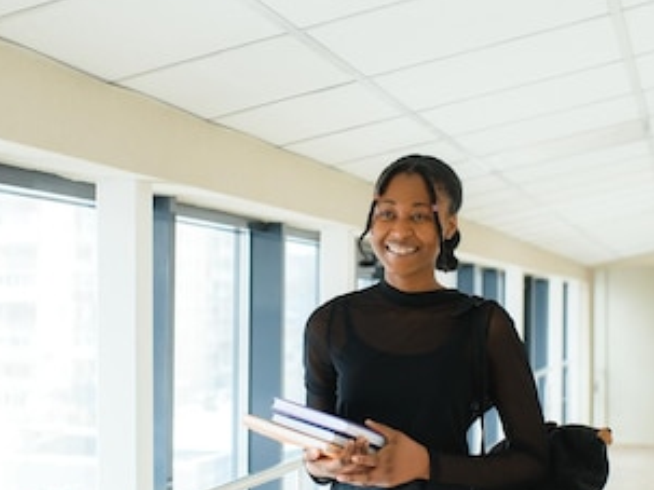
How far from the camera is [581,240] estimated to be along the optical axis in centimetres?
719

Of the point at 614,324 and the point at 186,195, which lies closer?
the point at 186,195

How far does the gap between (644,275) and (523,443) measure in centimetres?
948

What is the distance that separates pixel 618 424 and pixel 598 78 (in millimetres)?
8137

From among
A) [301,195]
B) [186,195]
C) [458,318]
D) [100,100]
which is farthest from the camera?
[301,195]

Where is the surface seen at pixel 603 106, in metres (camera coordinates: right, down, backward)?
(0.68, -0.34, -2.96)

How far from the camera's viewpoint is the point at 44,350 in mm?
2160

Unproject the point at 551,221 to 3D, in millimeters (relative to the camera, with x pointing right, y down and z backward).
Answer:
(1061, -110, -5602)

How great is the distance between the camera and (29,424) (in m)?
2.10

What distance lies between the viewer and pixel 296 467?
9.00 feet

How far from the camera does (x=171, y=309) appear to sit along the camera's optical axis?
259cm

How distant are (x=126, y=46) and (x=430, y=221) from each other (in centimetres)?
62

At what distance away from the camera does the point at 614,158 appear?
154 inches

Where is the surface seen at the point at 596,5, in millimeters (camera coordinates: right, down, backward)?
(457, -405, -2033)

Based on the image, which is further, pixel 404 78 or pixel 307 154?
pixel 307 154

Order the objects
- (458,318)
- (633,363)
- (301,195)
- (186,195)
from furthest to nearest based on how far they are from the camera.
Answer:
(633,363) → (301,195) → (186,195) → (458,318)

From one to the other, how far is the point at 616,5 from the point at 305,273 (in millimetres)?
1804

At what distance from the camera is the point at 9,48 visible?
163 cm

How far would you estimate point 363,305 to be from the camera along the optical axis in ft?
4.46

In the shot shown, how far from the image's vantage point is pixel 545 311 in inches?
340

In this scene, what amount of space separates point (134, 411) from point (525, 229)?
3994 millimetres

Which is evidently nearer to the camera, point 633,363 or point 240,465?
point 240,465

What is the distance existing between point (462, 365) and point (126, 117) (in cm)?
93
